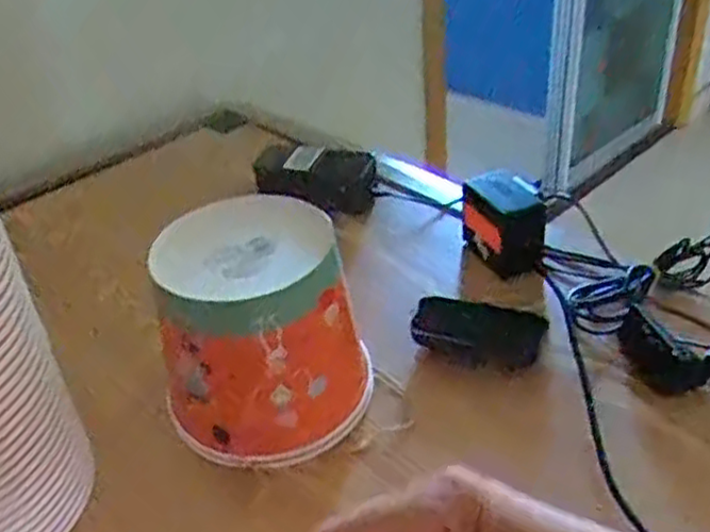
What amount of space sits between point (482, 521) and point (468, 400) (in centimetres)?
34.0

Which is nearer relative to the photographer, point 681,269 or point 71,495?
point 71,495

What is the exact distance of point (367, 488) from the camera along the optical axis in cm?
53.3

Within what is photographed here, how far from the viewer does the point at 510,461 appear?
1.834 ft

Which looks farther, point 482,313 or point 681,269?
point 681,269

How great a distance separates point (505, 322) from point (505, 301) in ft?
0.08

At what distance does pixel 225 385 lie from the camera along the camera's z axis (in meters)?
0.52

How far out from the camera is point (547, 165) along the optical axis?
225.7 cm

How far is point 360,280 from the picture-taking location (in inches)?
28.86

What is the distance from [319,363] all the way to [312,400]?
1.09 inches

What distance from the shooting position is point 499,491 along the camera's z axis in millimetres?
258

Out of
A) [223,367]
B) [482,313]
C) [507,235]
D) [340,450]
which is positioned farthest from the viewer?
[507,235]

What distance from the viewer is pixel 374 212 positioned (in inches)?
31.84

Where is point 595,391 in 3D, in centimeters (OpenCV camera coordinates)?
(18.8, 9.8, 58.9)

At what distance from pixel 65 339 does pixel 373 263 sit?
502mm

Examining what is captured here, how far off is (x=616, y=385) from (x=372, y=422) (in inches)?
7.59

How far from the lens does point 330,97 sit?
1.18m

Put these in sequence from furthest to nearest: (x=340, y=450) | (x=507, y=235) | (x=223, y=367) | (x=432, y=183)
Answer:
(x=432, y=183), (x=507, y=235), (x=340, y=450), (x=223, y=367)

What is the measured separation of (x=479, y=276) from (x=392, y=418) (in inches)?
7.48

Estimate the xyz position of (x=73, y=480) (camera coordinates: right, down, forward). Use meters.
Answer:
(-0.194, 0.148, 0.520)

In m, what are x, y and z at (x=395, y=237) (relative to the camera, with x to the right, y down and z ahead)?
(0.042, -0.030, 0.792)

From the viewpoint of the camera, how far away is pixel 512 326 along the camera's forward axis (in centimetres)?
62.8

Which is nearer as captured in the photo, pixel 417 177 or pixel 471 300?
pixel 471 300
